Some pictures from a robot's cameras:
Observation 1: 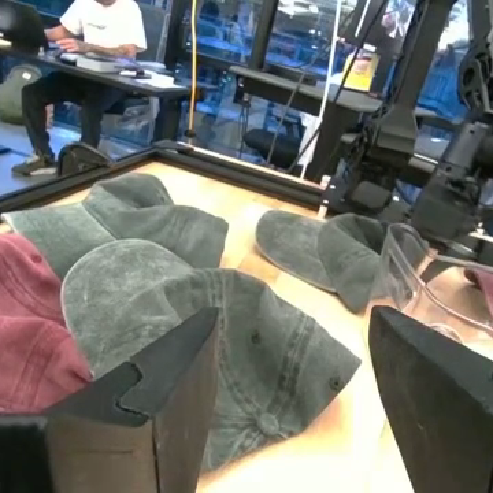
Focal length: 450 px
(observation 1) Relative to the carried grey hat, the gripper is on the left.
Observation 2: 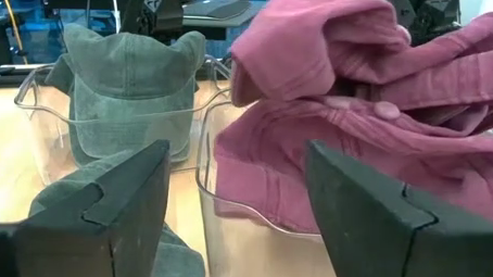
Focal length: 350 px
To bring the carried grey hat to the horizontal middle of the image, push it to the right.
